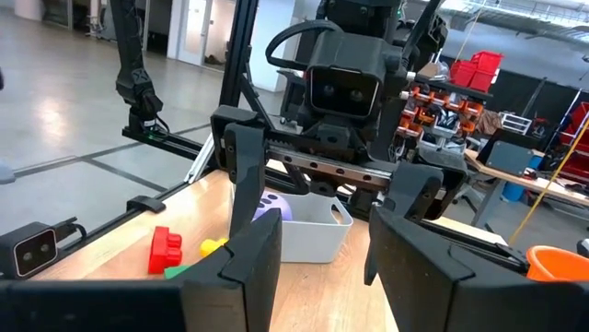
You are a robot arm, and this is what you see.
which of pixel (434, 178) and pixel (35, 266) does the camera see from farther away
pixel (35, 266)
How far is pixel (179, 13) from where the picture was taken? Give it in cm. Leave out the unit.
517.7
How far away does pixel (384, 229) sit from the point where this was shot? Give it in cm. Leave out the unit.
9.0
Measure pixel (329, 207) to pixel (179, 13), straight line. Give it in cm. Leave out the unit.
578.6
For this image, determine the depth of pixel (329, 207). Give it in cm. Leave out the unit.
56.4
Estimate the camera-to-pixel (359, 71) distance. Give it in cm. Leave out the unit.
18.2
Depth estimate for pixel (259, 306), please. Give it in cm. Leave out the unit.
7.1
